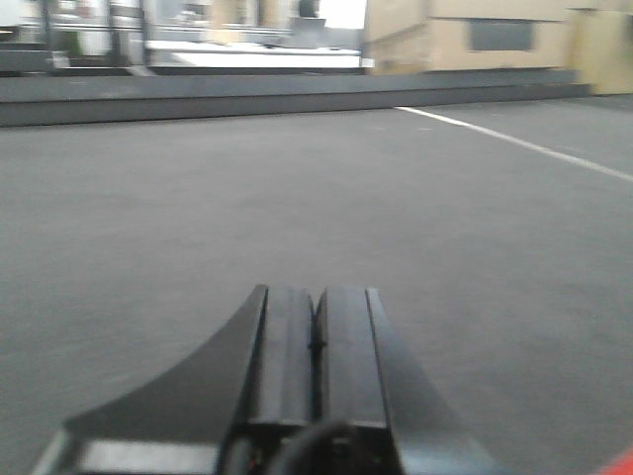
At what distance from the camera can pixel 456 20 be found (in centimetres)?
112.9

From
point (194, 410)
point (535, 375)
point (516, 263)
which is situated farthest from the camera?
point (516, 263)

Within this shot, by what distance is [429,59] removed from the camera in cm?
112.7

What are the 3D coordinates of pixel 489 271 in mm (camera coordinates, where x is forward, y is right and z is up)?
(447, 168, -53)

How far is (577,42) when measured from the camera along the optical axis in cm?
140.0

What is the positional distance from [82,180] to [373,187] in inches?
14.67

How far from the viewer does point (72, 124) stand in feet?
2.86

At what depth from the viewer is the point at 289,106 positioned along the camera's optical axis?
3.368 ft

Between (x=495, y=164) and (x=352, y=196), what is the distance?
28.8cm

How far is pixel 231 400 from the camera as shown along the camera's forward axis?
0.08 m

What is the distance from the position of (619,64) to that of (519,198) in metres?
1.16

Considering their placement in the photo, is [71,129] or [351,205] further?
[71,129]

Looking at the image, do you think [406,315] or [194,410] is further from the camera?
[406,315]

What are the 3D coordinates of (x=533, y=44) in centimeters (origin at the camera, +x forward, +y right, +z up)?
(125.8, 58.5, 43.6)

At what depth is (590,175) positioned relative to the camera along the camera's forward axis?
29.13 inches

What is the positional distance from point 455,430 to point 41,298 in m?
0.37

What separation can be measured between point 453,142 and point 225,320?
0.64 meters

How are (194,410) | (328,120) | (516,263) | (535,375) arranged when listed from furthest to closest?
(328,120) → (516,263) → (535,375) → (194,410)

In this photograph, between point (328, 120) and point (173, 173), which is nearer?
point (173, 173)

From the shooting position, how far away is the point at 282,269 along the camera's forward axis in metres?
0.43

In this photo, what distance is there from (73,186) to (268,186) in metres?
0.24

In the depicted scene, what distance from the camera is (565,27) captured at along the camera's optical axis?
128.5cm

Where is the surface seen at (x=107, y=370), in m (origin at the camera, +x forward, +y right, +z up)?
(0.302, -0.122, -0.097)
